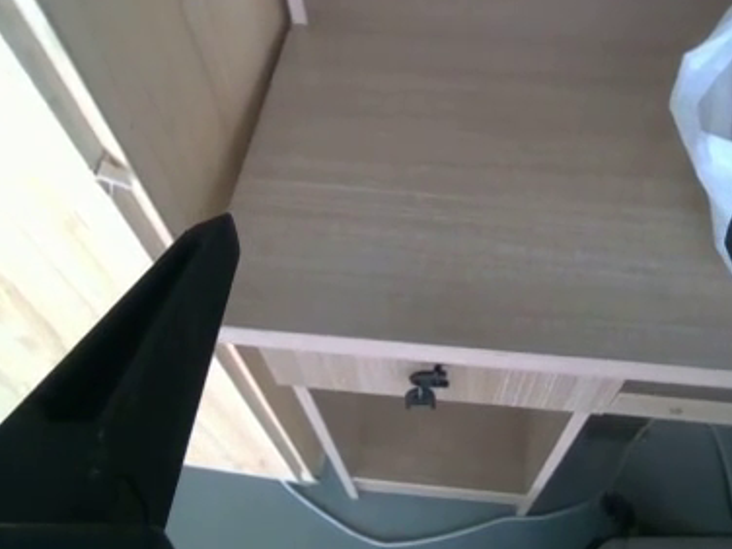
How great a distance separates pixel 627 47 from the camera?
1.929ft

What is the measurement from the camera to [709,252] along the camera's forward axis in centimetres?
46.3

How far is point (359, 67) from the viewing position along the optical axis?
0.591 m

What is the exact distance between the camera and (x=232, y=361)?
655 mm

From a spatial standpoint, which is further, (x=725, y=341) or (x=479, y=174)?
(x=479, y=174)

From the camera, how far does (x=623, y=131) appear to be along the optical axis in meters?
0.531

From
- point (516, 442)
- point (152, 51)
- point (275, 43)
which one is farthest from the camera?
point (516, 442)

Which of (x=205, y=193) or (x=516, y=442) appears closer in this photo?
(x=205, y=193)

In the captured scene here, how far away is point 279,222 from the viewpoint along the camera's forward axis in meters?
0.501

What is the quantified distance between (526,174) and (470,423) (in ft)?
1.918

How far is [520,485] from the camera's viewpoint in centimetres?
95.6

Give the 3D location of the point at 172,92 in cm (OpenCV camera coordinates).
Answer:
(-12.9, -12.3, 45.2)

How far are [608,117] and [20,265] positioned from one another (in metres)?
0.493

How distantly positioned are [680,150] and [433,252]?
0.758 feet

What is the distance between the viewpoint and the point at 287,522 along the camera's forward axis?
1.070 meters

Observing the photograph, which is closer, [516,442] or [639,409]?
[639,409]

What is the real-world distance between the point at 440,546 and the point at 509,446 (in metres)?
0.197

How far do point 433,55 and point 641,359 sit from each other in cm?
33.5

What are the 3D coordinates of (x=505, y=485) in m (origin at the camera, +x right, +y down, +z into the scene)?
(0.211, 0.314, 0.958)

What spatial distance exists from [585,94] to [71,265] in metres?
0.445

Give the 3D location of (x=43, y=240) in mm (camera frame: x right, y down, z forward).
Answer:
(-227, -24, 484)

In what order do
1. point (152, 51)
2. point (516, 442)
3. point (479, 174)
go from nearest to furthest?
point (152, 51) → point (479, 174) → point (516, 442)

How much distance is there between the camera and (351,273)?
47.3 centimetres
